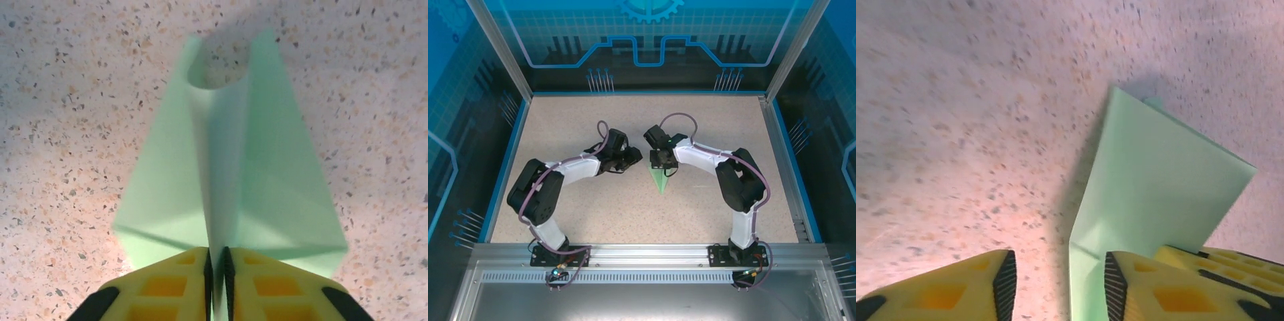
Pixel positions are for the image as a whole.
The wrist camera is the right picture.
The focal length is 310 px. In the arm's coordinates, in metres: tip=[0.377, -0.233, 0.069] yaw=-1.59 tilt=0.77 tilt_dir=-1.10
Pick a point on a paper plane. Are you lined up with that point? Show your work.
Paper plane: pixel (1159, 175)
Going straight down, the gripper lands at: (975, 214)
Gap right in the image ≈ 0.086 m
Gap up in the image ≈ 0.012 m
Image right, in the arm's axes = (cos(yaw), sin(yaw)) = (cos(-1.59), sin(-1.59)) = (-0.019, -1.000)
Image up, in the arm's axes = (-sin(yaw), cos(yaw)) = (1.000, -0.019)
Move = gap right × image right + gap up × image up = 0.086 × (-0.019, -1.000) + 0.012 × (1.000, -0.019) = (0.010, -0.086) m
New position = tip + move = (0.377, -0.233) + (0.010, -0.086) = (0.387, -0.319) m
Distance to move = √(0.010² + (-0.086)²) = 0.087 m
Lined up (within 0.02 m)? 0.087 ≥ 0.02, so no
